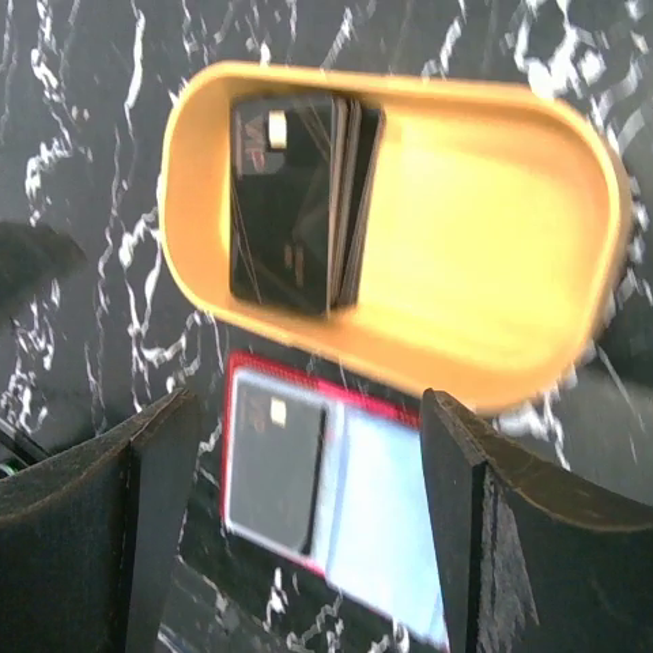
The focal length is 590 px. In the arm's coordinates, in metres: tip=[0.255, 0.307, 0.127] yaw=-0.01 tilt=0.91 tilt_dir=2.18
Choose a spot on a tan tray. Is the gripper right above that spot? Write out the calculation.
Tan tray: at (502, 200)
Where the gripper would land: (474, 338)
Error right in the image ≈ 0.009 m
Error up in the image ≈ 0.053 m
Image right, in the arm's axes = (cos(yaw), sin(yaw)) = (cos(-0.01), sin(-0.01)) = (1.000, -0.010)
Image up, in the arm's axes = (-sin(yaw), cos(yaw)) = (0.010, 1.000)
Move = error right × image right + error up × image up = 0.009 × (1.000, -0.010) + 0.053 × (0.010, 1.000) = (0.010, 0.053) m
Goal = tip + move = (0.255, 0.307) + (0.010, 0.053) = (0.265, 0.360) m
Distance to move = √(0.010² + 0.053²) = 0.054 m
Lined up (within 0.02 m)? 0.054 ≥ 0.02, so no
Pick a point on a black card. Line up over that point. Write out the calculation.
Black card: at (286, 128)
Where the gripper would land: (474, 338)
Error right in the image ≈ -0.070 m
Error up in the image ≈ 0.082 m
Image right, in the arm's axes = (cos(yaw), sin(yaw)) = (cos(-0.01), sin(-0.01)) = (1.000, -0.010)
Image up, in the arm's axes = (-sin(yaw), cos(yaw)) = (0.010, 1.000)
Move = error right × image right + error up × image up = -0.070 × (1.000, -0.010) + 0.082 × (0.010, 1.000) = (-0.069, 0.083) m
Goal = tip + move = (0.255, 0.307) + (-0.069, 0.083) = (0.186, 0.390) m
Distance to move = √((-0.069)² + 0.083²) = 0.108 m
Lined up already (within 0.02 m)? 0.108 ≥ 0.02, so no
